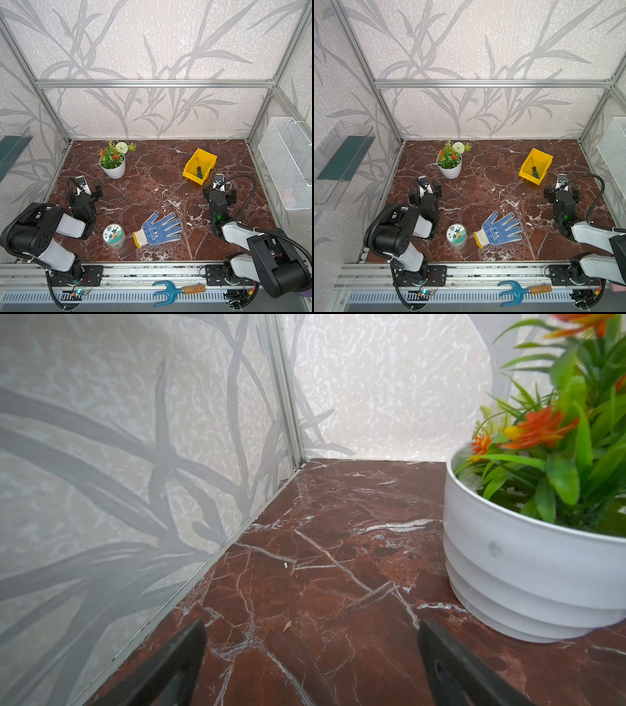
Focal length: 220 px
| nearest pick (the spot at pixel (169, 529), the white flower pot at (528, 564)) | the white flower pot at (528, 564) |
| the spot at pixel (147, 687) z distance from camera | 6.3 cm |
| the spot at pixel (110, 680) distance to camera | 19.5 cm |
